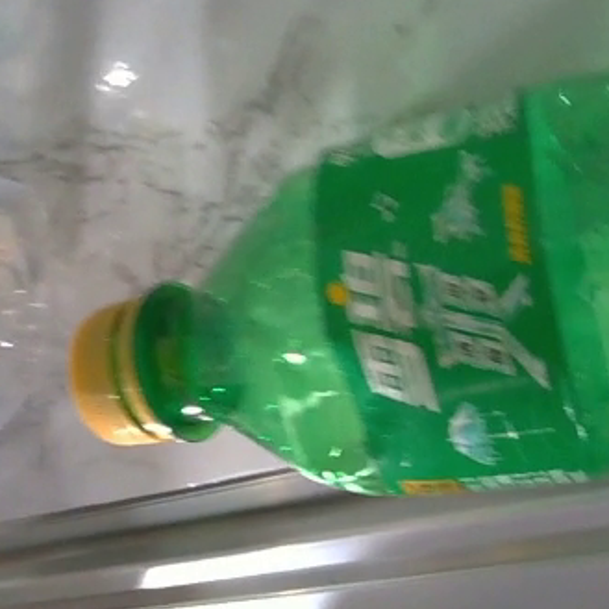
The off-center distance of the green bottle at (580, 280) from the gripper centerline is four centimetres to the right.
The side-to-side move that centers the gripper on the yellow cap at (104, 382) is four centimetres to the left.
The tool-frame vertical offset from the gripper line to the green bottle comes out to four centimetres up.
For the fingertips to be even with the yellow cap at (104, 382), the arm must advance five centimetres.
